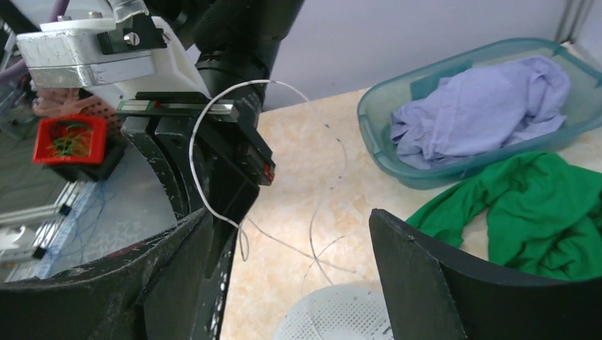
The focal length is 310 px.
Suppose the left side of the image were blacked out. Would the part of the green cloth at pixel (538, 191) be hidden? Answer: no
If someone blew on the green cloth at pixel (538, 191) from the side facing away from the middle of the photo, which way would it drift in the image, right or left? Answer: left
